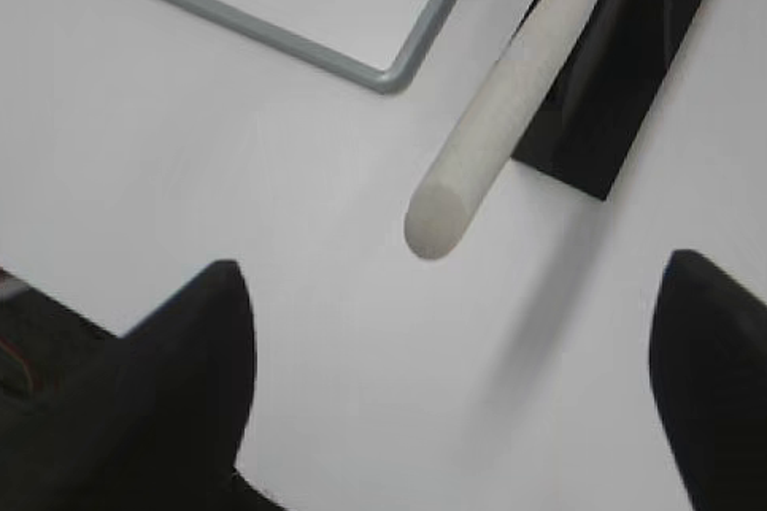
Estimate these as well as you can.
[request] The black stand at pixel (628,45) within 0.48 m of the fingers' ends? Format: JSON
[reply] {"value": true}
